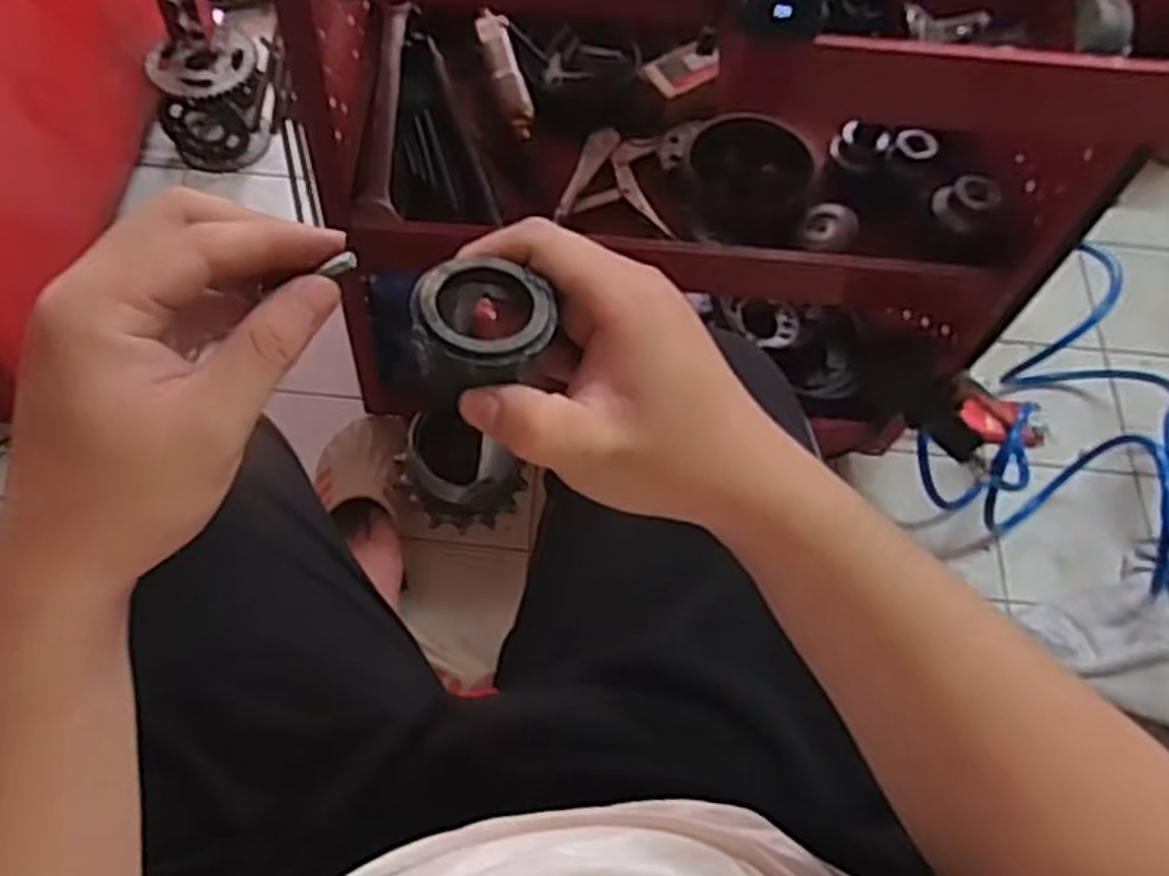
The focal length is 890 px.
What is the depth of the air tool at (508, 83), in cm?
96.4
